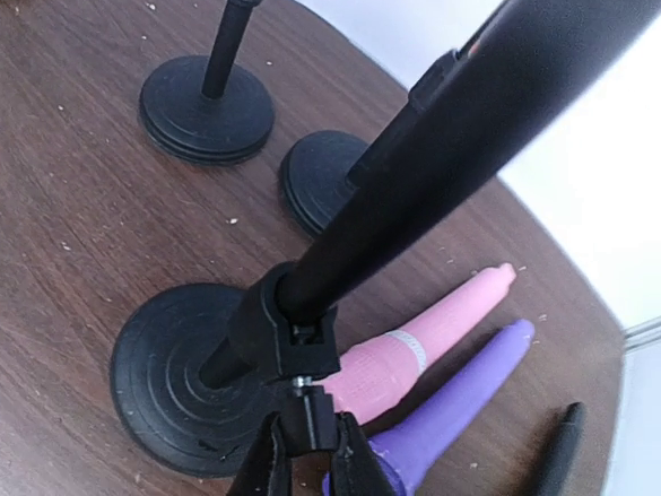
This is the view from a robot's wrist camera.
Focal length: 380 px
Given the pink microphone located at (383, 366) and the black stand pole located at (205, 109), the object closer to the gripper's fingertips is the pink microphone.
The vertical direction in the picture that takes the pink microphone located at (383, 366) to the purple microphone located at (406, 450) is down.
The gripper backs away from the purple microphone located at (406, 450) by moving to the left.
